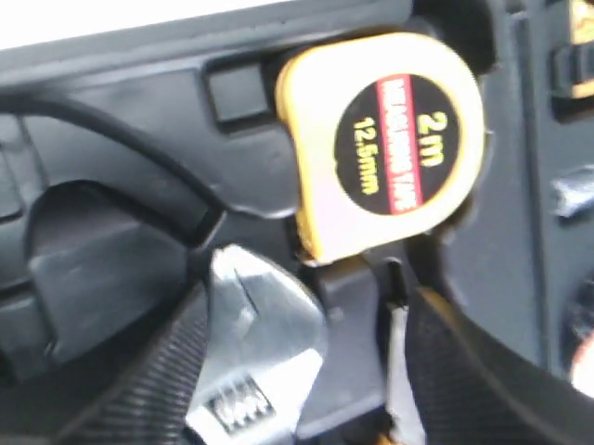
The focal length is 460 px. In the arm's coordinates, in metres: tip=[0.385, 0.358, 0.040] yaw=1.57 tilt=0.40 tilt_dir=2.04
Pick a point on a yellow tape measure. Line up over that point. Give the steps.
Yellow tape measure: at (385, 139)
Spot straight below the gripper: (276, 301)
Error right in the image ≈ 0.031 m
Error up in the image ≈ 0.049 m
Image right, in the arm's axes = (cos(yaw), sin(yaw)) = (cos(1.57), sin(1.57)) = (0.001, 1.000)
Image up, in the arm's axes = (-sin(yaw), cos(yaw)) = (-1.000, 0.001)
Move = error right × image right + error up × image up = 0.031 × (0.001, 1.000) + 0.049 × (-1.000, 0.001) = (-0.049, 0.031) m
Target = tip + move = (0.385, 0.358) + (-0.049, 0.031) = (0.336, 0.389) m
Distance to move = √((-0.049)² + 0.031²) = 0.058 m
Lined up to begin with (within 0.02 m)? 0.058 ≥ 0.02, so no
